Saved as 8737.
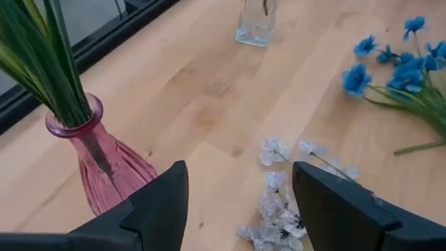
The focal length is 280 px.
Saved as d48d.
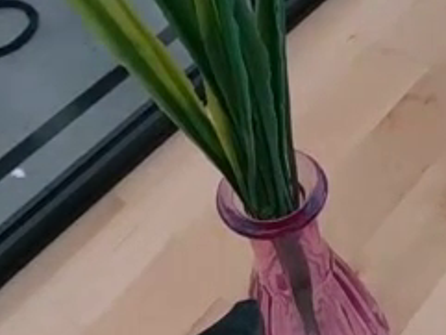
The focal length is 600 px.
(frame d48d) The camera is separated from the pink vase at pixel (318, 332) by 22.6 cm.
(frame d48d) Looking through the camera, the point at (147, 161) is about 41.2 cm away.
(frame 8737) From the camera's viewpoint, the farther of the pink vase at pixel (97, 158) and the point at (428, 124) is the point at (428, 124).
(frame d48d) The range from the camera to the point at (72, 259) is 37.4 cm.
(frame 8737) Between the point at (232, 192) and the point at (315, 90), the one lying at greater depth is the point at (315, 90).
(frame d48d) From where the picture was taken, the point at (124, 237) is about 37.5 cm away.
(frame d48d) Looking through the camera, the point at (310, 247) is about 19.4 cm away.
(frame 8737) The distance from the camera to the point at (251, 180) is 29.9 cm.
